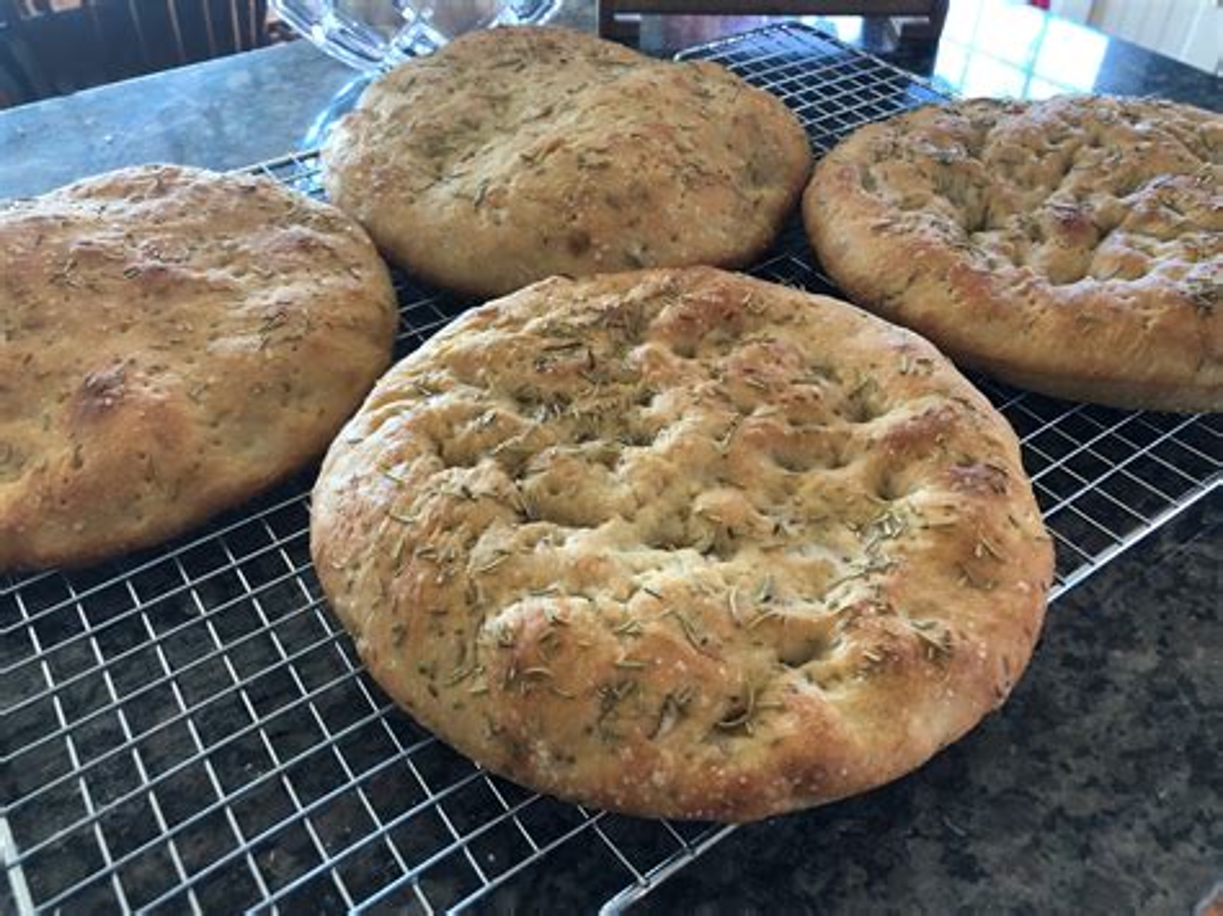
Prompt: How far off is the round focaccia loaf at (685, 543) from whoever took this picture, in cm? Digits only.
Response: 52.1

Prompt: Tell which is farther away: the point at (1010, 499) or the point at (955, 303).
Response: point at (955, 303)

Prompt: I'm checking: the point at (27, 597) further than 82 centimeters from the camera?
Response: no

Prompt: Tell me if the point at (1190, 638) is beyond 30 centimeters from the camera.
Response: yes

